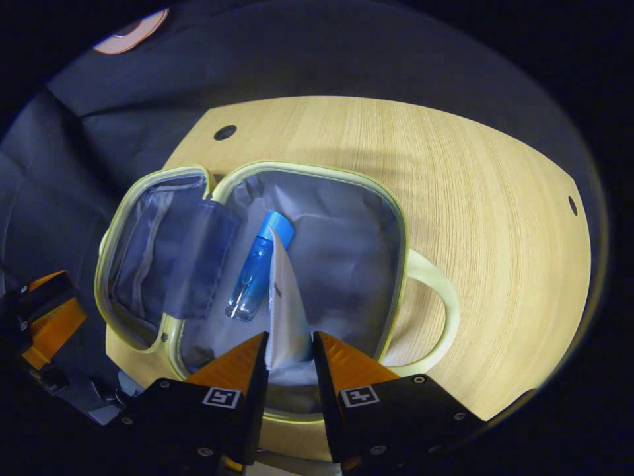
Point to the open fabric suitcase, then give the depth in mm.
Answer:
(419, 264), 194 mm

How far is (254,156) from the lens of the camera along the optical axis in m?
0.338

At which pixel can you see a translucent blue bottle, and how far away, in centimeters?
(256, 266), 22.1 centimeters

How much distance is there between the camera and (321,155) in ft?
1.036

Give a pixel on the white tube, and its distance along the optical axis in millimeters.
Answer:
(285, 311), 113 millimeters

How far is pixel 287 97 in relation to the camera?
1.250 ft

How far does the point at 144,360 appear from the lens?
0.231 meters

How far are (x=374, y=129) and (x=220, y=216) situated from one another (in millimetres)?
298

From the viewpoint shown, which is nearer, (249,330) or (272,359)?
(272,359)

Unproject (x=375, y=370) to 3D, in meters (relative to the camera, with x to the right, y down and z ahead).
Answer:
(0.033, 0.075, 0.085)

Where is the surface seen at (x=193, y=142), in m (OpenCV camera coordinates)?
(-0.280, -0.261, 0.391)

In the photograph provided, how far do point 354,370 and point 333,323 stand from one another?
133 millimetres

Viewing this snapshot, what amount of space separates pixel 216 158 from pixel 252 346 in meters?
0.381

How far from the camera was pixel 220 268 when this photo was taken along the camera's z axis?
0.239 m

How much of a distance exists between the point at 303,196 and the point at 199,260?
0.488 ft

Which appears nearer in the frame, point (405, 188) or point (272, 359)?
point (272, 359)

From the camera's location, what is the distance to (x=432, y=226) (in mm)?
257

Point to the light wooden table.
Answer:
(490, 198)

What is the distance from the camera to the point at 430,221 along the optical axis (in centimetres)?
25.9

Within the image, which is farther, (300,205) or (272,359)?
(300,205)

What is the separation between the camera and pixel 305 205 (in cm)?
26.6
